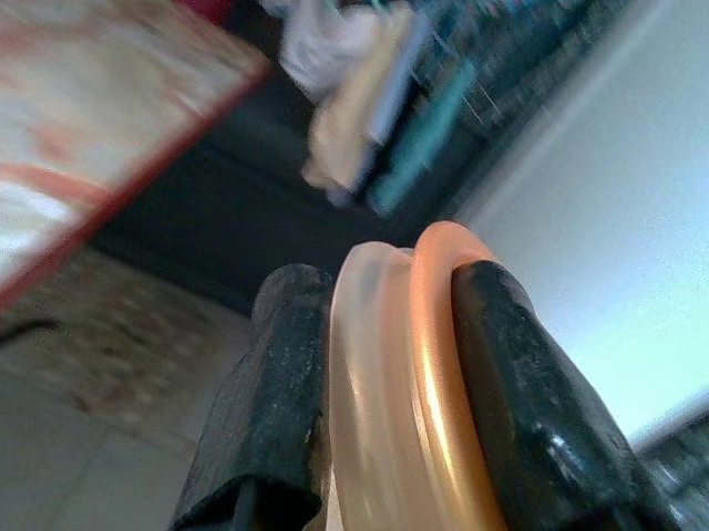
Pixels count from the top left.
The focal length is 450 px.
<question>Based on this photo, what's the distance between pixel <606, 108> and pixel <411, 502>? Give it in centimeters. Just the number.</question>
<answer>92.9</answer>
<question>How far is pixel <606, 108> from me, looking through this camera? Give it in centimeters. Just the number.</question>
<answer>81.2</answer>
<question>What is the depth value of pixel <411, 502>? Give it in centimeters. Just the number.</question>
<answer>6.4</answer>
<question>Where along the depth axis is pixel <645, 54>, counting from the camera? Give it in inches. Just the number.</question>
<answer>31.6</answer>
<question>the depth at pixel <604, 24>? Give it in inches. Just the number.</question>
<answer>32.3</answer>
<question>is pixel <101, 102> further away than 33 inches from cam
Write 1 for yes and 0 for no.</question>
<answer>0</answer>
